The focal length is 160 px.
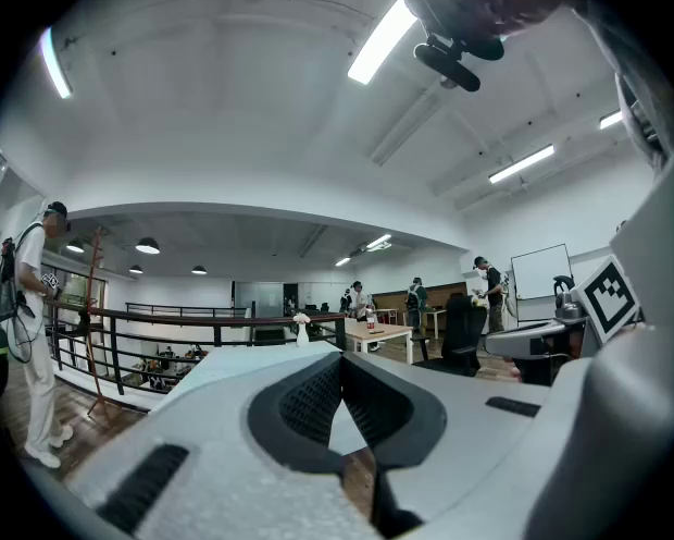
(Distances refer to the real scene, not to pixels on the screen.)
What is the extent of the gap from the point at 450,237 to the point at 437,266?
161.4 centimetres

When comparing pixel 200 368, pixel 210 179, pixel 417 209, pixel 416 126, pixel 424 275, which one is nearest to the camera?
pixel 200 368

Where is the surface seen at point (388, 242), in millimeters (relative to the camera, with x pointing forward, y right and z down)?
(4952, 1613, -872)

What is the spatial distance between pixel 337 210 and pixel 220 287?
607.4cm

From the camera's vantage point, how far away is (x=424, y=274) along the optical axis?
4.81 metres

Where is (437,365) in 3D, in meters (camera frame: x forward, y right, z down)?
(1.307, 0.975, 0.925)

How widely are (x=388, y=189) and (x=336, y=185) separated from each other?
3.330ft

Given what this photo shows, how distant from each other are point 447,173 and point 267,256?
661.5 centimetres

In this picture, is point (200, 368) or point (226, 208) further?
point (226, 208)

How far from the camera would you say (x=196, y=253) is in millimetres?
5378

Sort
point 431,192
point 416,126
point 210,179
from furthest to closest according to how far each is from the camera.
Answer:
point 431,192
point 416,126
point 210,179

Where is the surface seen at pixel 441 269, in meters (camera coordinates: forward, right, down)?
(4.292, 3.056, -0.020)

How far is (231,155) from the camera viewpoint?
161.2 centimetres

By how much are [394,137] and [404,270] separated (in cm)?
431.8

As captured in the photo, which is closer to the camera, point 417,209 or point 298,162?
point 298,162

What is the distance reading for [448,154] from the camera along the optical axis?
2296mm

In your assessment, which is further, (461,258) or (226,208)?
(461,258)

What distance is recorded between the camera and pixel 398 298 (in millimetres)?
5592

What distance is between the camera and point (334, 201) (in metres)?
2.03

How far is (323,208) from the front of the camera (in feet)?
6.35

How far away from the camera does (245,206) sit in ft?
5.11

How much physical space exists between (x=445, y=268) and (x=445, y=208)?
175.0 cm

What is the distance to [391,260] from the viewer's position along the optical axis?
242.97 inches
